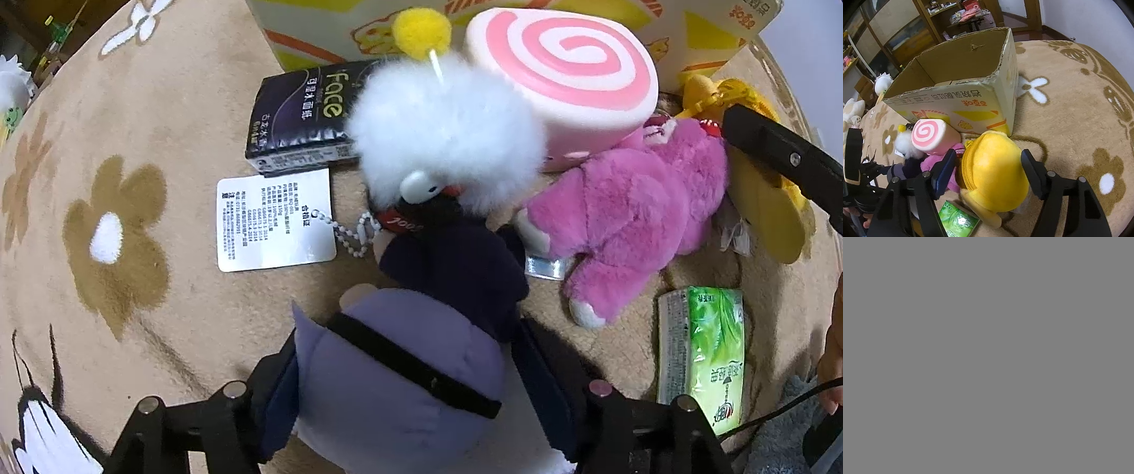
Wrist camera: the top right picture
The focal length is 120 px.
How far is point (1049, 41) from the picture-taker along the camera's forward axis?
285mm

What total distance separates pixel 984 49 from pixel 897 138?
233 mm

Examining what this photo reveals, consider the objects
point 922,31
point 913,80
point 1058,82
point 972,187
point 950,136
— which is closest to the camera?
point 972,187

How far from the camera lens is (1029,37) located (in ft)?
4.174

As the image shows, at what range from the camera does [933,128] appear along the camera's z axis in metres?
0.154

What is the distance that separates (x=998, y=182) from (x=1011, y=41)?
0.169m

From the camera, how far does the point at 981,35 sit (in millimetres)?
166

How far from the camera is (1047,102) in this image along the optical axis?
0.176m

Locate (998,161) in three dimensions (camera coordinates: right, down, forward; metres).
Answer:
(0.008, 0.037, 0.095)

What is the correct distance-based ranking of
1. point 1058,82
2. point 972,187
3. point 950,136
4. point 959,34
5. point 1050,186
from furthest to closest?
1. point 959,34
2. point 1058,82
3. point 950,136
4. point 972,187
5. point 1050,186

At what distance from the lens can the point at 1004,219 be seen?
0.110m

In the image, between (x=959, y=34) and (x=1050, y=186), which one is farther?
(x=959, y=34)

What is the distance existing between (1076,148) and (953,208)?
19.0 cm

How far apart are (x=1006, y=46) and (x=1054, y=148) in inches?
5.61

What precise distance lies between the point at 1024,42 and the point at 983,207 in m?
0.404

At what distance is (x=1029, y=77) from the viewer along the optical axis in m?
0.218

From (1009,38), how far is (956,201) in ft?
0.807

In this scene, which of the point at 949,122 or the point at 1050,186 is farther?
the point at 949,122

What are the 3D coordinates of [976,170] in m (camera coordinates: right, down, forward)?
(-0.010, 0.042, 0.087)

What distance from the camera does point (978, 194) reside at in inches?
3.02

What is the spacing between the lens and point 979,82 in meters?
0.085

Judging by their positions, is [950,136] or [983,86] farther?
[950,136]

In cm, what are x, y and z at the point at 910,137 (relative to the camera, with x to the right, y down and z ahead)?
(-13.4, 3.2, 16.5)
